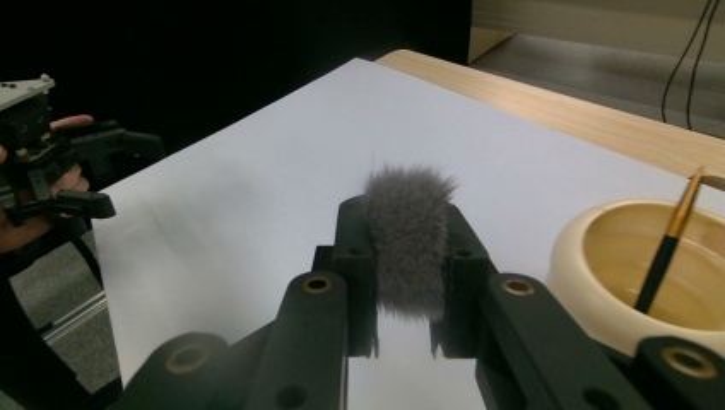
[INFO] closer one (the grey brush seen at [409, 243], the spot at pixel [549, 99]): The grey brush seen at [409, 243].
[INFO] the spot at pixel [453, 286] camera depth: 7.6 centimetres.
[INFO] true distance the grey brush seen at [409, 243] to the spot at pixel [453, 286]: 1.3 centimetres.
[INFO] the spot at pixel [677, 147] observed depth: 39.8 centimetres.
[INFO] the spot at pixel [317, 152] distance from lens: 49.4 centimetres.
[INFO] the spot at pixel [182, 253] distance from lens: 40.9 centimetres.
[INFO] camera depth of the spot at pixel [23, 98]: 30.3 centimetres.
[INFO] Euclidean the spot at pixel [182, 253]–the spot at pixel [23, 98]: 19.4 centimetres.
